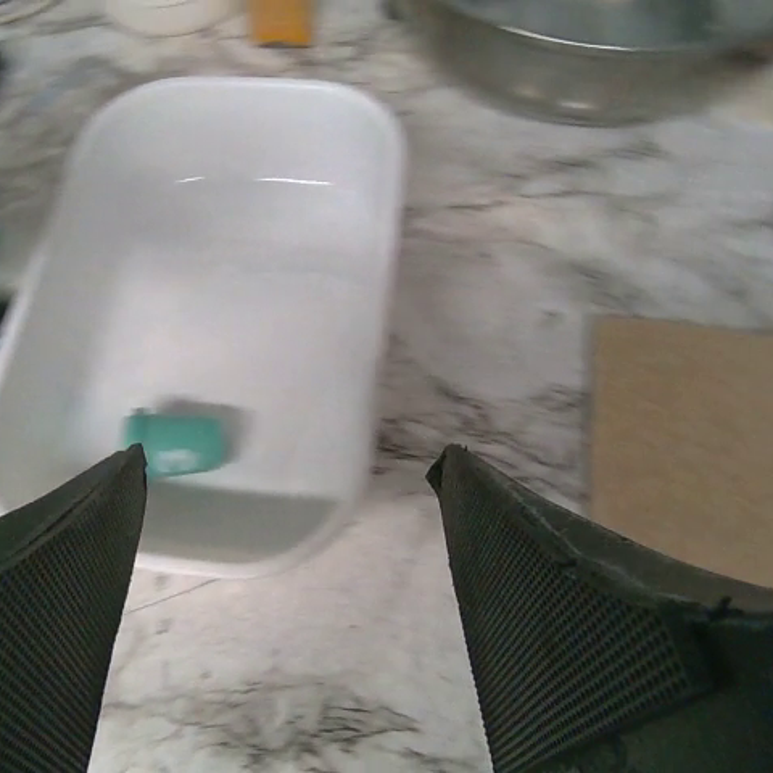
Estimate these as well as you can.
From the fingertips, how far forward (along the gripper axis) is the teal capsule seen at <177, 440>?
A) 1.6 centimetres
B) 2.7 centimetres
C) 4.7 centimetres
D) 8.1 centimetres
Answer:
D
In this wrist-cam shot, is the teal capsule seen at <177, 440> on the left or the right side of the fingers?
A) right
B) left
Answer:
B
